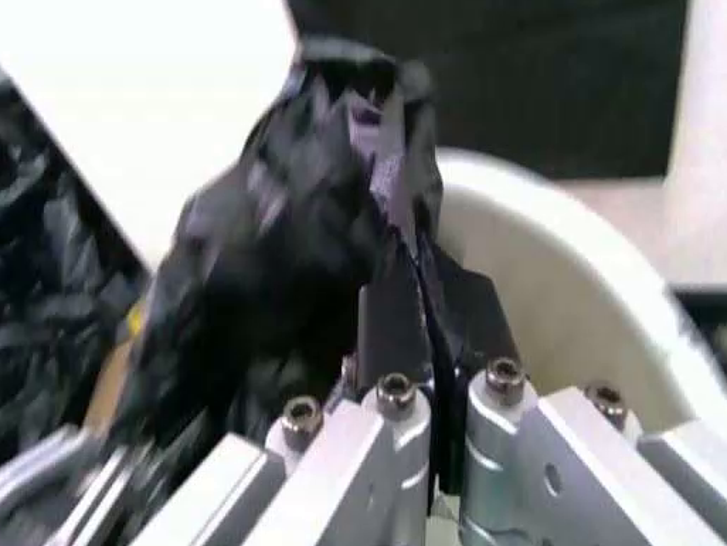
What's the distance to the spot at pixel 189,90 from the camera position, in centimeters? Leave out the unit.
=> 53
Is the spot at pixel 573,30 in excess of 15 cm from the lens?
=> Yes.
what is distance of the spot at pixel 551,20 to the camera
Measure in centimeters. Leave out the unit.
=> 35
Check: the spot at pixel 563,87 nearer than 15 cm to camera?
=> No.
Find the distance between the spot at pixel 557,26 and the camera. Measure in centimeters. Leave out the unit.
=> 35
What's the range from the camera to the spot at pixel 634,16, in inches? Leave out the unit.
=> 13
